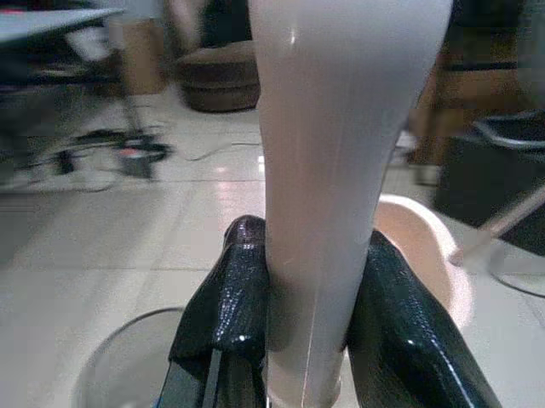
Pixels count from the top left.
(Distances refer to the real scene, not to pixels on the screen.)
Measured point to point, the point at (289, 228) and the point at (407, 280) are 1 inch apart.
In camera coordinates, the point at (272, 290) has a depth of 3 inches.
In this image, the depth of the point at (352, 311) is roughly 3 inches.
